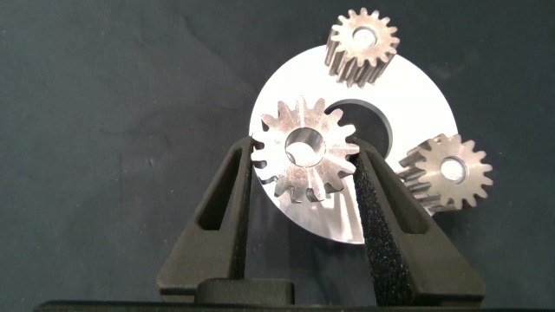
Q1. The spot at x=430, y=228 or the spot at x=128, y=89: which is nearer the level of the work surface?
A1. the spot at x=128, y=89

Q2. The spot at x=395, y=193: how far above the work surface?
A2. 93 millimeters

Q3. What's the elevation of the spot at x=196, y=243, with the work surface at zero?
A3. 110 millimeters

